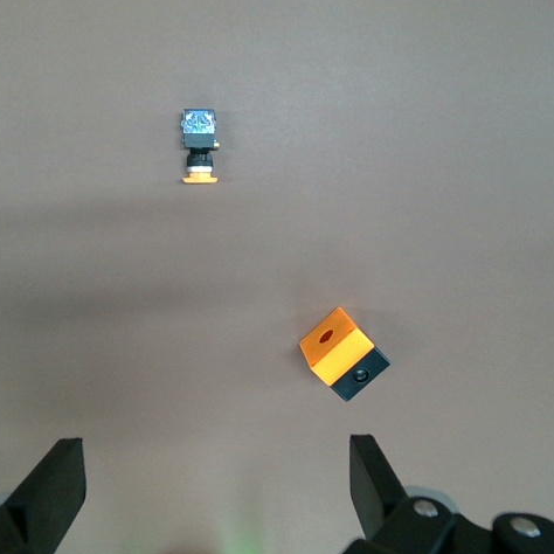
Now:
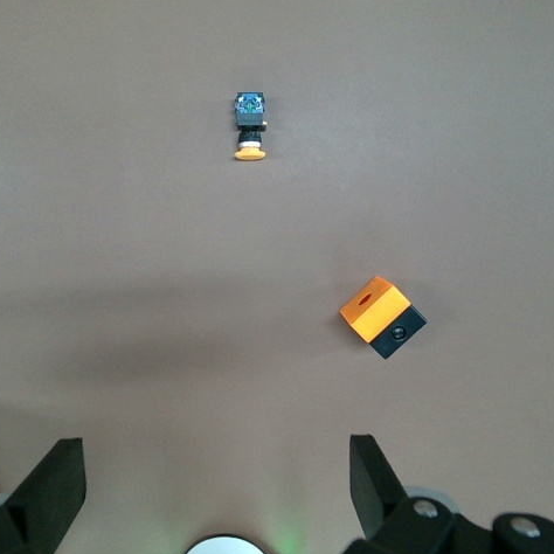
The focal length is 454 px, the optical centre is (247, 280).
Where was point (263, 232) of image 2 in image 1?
[216, 262]
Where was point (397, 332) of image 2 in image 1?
[360, 374]
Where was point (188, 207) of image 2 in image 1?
[131, 235]
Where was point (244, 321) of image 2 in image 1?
[197, 356]
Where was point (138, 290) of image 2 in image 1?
[77, 326]
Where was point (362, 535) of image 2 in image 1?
on the gripper
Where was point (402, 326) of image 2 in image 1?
[365, 368]
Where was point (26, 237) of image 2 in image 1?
out of view
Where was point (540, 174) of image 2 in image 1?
[511, 200]
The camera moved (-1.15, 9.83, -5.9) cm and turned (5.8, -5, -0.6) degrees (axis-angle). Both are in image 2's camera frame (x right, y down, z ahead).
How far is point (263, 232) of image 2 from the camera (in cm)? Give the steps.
Match in image 1: (216, 262)
Lens distortion: small
With the camera's turn undone = (216, 262) rotated by (-5.8, 5, 0.6) degrees = (256, 308)
Parallax in y = 308 - 232 = 76 px
Pixels from centre = 308 - 280 = 28 px
Depth = (focal length · move down - pixels from centre · move ahead) / parallax = (454 · 9.83 - 28 · (-5.9)) / 76 = (4462.82 - (-165.2)) / 76 = 4628.02 / 76 = 60.9 cm
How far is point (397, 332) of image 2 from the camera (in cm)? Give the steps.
Match in image 1: (360, 374)
Lens distortion: small
With the camera's turn undone = (360, 374) rotated by (-5.8, 5, 0.6) degrees = (406, 428)
Parallax in y = 428 - 332 = 96 px
Pixels from centre = 428 - 280 = 148 px
Depth = (focal length · move down - pixels from centre · move ahead) / parallax = (454 · 9.83 - 148 · (-5.9)) / 96 = (4462.82 - (-873.2)) / 96 = 5336.02 / 96 = 55.6 cm
